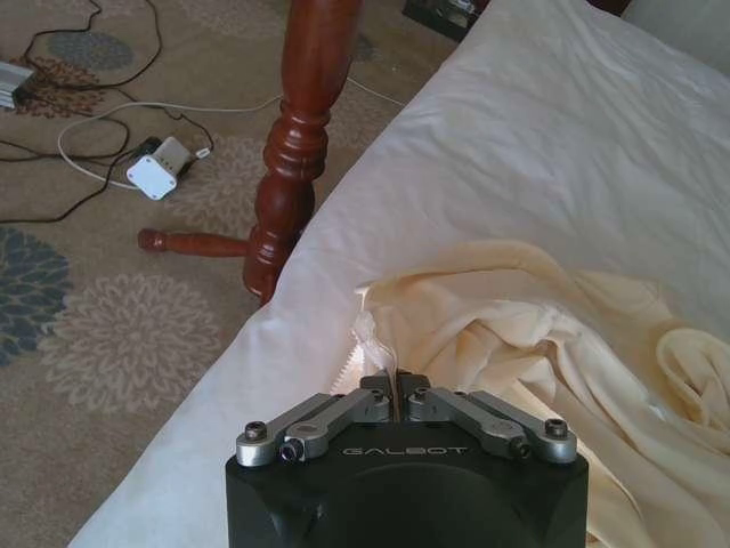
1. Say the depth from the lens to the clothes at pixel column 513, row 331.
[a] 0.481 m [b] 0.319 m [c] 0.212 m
b
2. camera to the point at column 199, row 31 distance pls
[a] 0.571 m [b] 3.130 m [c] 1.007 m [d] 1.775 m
d
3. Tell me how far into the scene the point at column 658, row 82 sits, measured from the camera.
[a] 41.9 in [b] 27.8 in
a
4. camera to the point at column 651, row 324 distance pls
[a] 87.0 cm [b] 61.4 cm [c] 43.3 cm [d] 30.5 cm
c
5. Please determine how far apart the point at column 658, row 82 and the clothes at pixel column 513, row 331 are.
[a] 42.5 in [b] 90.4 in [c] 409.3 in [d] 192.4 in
a
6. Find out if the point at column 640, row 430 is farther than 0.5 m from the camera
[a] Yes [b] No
b
